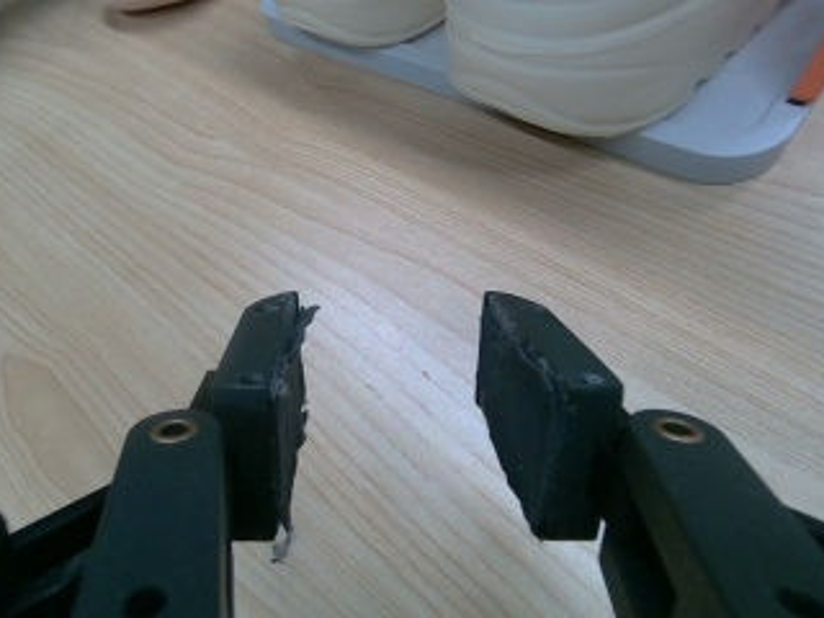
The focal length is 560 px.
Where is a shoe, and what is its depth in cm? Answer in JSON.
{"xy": [588, 68], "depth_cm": 16.3}
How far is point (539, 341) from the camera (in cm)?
8.3
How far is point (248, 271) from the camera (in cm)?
21.4
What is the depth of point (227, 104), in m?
0.27
